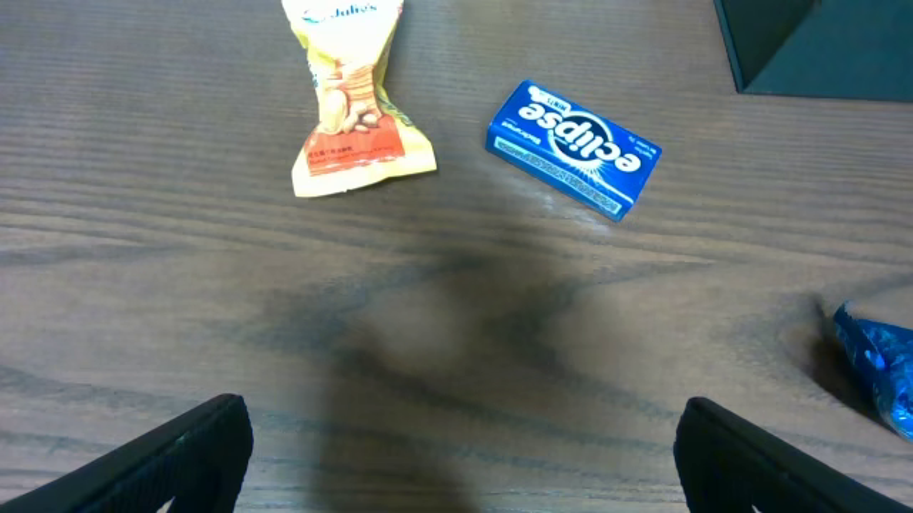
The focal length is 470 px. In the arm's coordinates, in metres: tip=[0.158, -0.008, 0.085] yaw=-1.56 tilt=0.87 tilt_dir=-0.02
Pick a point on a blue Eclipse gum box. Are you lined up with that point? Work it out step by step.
Blue Eclipse gum box: pixel (559, 141)
Going straight down, the gripper lands at: (445, 438)
Gap right in the picture: about 0.049 m
Gap up in the picture: about 0.128 m
Picture right, in the arm's axes = (cos(yaw), sin(yaw)) = (cos(-1.56), sin(-1.56)) = (0.011, -1.000)
Picture up, in the arm's axes = (-sin(yaw), cos(yaw)) = (1.000, 0.011)
Move = gap right * picture right + gap up * picture up = 0.049 * (0.011, -1.000) + 0.128 * (1.000, 0.011) = (0.129, -0.048) m
Target = tip + move = (0.158, -0.008) + (0.129, -0.048) = (0.287, -0.056) m
Distance to move = sqrt(0.129^2 + (-0.048)^2) = 0.138 m
Lined up (within 0.02 m)? 0.138 >= 0.02, so no
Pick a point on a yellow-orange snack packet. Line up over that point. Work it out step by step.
Yellow-orange snack packet: pixel (365, 147)
Going straight down, the gripper lands at: (445, 438)
Gap right in the picture: about -0.040 m
Gap up in the picture: about 0.122 m
Picture right, in the arm's axes = (cos(yaw), sin(yaw)) = (cos(-1.56), sin(-1.56)) = (0.011, -1.000)
Picture up, in the arm's axes = (-sin(yaw), cos(yaw)) = (1.000, 0.011)
Move = gap right * picture right + gap up * picture up = -0.040 * (0.011, -1.000) + 0.122 * (1.000, 0.011) = (0.122, 0.041) m
Target = tip + move = (0.158, -0.008) + (0.122, 0.041) = (0.280, 0.033) m
Distance to move = sqrt(0.122^2 + 0.041^2) = 0.129 m
Lined up before moving (within 0.02 m)? 0.129 >= 0.02, so no
